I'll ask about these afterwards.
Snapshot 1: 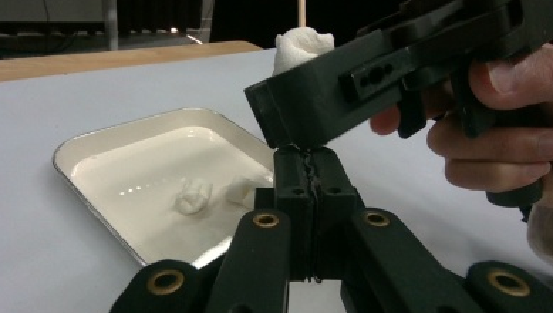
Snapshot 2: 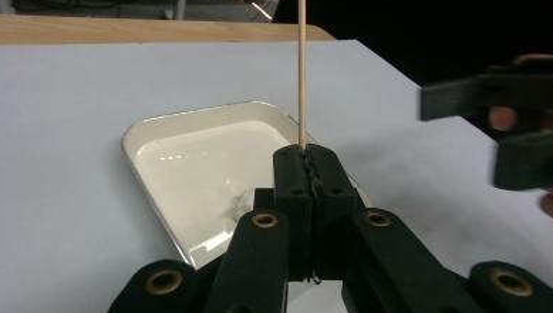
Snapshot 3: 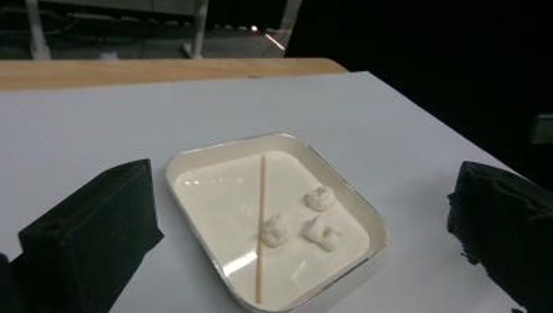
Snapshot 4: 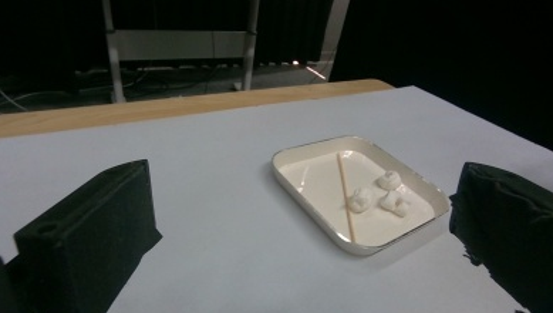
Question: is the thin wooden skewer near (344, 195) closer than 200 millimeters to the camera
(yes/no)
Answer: No.

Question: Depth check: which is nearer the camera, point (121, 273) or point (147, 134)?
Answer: Point (121, 273).

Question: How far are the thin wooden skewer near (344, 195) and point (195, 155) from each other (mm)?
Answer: 170 millimeters.

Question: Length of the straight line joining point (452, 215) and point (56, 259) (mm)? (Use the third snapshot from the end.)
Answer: 320 millimeters.

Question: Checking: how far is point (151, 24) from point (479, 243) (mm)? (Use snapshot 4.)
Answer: 1786 millimeters.

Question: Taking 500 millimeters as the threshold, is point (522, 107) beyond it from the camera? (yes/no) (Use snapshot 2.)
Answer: No.

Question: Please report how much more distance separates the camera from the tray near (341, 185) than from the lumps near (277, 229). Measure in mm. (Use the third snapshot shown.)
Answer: 64 millimeters.

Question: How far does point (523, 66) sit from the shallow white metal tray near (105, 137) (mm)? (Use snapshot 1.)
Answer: 263 millimeters.

